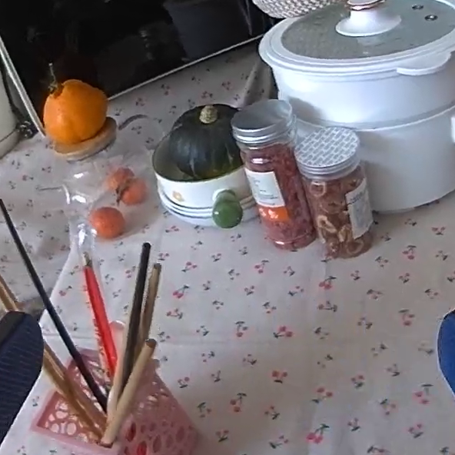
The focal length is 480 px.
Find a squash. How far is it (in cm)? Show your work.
Pixel: (75, 107)
Edges: (74, 79), (74, 144)
Size in the image = 144 - 79 = 65 px
Physical size ~ 7.5 cm
Depth = focal length * physical size / size in the image = 480 * 7.5 / 65 = 55.4 cm
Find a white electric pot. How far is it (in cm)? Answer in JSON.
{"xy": [386, 66], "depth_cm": 37.1}
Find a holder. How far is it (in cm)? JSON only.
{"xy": [156, 440], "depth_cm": 28.7}
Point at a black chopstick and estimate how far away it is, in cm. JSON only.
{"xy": [131, 350], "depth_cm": 23.8}
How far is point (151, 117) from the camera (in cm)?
69.4
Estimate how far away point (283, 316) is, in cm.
41.9
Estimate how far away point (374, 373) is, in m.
0.347
